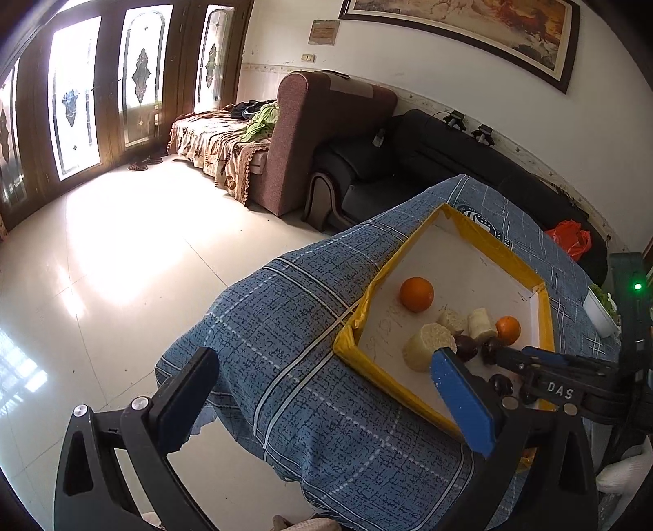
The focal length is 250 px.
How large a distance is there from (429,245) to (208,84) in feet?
10.498

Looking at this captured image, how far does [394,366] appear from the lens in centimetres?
19.3

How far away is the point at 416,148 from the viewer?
143.1 cm

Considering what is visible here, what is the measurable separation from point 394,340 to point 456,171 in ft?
5.033

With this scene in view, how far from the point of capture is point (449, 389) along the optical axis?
85mm

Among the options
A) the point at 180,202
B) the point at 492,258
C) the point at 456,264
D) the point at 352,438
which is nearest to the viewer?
the point at 352,438

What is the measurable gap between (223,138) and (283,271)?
68.52 inches

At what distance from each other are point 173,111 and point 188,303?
2413 millimetres

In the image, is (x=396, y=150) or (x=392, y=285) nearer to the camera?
(x=392, y=285)

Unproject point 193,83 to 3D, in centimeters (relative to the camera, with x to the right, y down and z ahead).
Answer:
(-148.0, -213.7, 189.7)

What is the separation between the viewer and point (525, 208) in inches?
45.75

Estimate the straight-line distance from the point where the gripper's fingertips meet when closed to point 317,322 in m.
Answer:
0.072

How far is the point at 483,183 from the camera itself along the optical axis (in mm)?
1279

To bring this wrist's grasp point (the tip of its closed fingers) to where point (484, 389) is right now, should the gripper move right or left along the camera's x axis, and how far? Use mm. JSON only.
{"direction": "right", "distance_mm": 58}

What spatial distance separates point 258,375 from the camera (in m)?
0.162

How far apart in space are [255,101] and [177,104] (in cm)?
96.5

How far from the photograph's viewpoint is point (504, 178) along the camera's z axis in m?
1.199

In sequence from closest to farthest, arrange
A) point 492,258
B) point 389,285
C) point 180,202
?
point 389,285 < point 492,258 < point 180,202

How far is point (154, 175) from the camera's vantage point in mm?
1735

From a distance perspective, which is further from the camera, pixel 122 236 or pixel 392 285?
pixel 122 236

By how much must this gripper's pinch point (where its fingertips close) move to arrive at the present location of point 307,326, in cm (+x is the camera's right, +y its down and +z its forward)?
(-1.4, 0.6, 6.5)

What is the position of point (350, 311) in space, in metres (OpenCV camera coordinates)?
(0.022, 0.033, 0.221)

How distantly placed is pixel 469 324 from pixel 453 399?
19.3 centimetres

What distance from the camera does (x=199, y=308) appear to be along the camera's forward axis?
3.377ft

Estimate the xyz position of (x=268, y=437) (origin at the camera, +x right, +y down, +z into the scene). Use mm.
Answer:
(-44, 125, 160)

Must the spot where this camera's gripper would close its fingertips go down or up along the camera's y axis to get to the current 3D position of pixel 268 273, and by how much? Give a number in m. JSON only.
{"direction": "up", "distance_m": 0.036}

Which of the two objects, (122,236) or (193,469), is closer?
(193,469)
